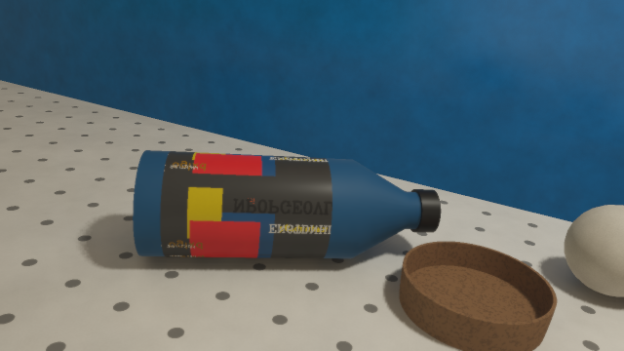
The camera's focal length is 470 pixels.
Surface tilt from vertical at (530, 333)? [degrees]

3

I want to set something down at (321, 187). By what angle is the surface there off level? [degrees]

44

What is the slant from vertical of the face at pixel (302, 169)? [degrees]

70

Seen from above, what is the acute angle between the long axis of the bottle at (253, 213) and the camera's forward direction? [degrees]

81

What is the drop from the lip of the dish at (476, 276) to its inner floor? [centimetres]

1.7

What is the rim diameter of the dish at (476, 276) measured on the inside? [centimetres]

8.2

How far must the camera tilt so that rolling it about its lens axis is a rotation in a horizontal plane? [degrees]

70

